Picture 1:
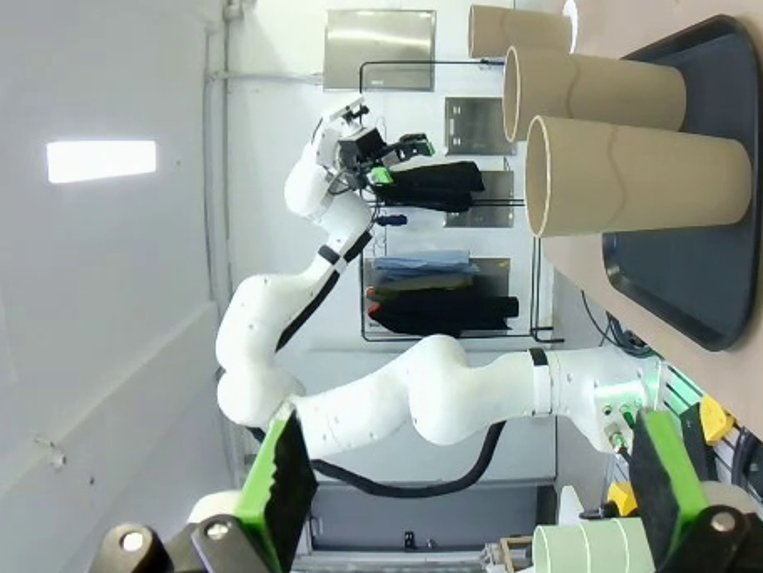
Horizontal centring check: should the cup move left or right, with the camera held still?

left

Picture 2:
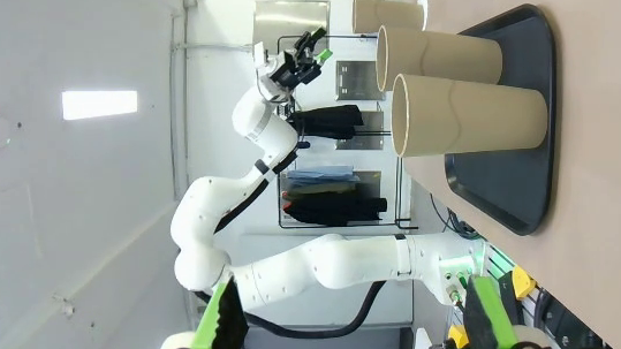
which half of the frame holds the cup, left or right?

right

